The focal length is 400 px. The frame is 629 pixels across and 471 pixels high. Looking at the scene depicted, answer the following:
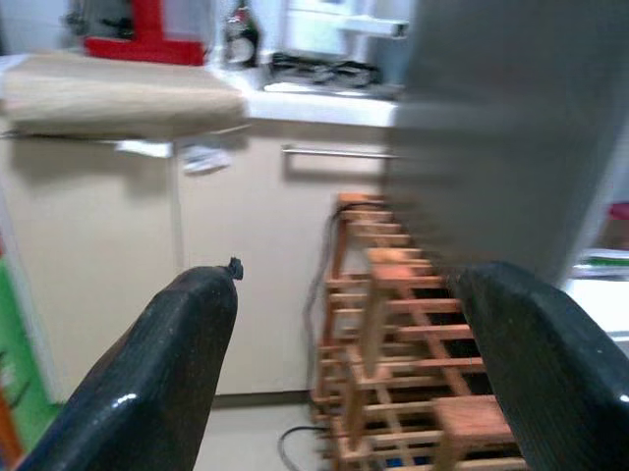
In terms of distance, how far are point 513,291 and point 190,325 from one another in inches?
2.44

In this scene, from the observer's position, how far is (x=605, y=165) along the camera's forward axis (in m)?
0.29

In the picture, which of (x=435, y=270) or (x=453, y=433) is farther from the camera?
(x=435, y=270)

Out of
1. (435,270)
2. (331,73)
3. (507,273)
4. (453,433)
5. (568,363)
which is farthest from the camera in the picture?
(331,73)

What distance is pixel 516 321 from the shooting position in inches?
3.03

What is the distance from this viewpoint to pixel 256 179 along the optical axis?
0.69 meters

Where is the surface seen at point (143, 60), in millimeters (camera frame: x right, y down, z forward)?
(-378, -386, 868)

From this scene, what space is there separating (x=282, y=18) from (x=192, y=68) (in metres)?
0.24

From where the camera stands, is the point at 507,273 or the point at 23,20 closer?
the point at 507,273

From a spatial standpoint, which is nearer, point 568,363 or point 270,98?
point 568,363

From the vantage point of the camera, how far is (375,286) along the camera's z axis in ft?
1.70

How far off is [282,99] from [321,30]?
1.138ft

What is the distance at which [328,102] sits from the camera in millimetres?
655

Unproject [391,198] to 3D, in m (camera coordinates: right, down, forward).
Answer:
(0.124, -0.064, 0.670)

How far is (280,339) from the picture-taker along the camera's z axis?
2.876 feet

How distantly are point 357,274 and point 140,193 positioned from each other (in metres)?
0.43

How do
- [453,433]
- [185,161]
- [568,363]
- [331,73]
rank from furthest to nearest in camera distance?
[331,73]
[185,161]
[453,433]
[568,363]

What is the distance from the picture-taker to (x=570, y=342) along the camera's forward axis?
2.53 inches

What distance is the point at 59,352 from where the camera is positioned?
2.647 ft

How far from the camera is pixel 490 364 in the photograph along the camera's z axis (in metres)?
0.09

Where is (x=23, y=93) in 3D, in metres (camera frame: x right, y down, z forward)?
(-0.397, -0.194, 0.537)

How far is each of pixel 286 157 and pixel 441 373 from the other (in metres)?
0.43

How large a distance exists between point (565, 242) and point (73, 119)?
0.62 metres
